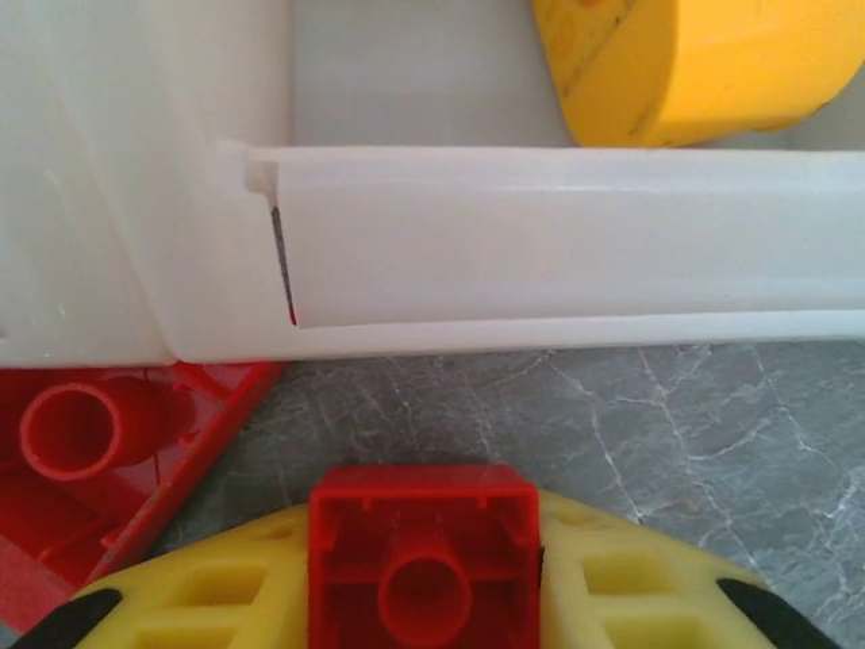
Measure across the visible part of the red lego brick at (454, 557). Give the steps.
Real size ≈ 3.0 cm
Edges: (308, 557), (539, 557)
Size in the image = 539 − 308 = 231 px
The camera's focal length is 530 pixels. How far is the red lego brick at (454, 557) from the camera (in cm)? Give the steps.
Distance = focal length × real size ÷ size in the image = 530 × 3.0 ÷ 231 = 6.9 cm
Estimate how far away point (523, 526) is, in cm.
7.3
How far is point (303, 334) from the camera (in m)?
0.066
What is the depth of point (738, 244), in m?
0.066
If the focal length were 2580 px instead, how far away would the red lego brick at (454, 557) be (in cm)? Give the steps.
Distance = focal length × real size ÷ size in the image = 2580 × 3.0 ÷ 231 = 33.5 cm
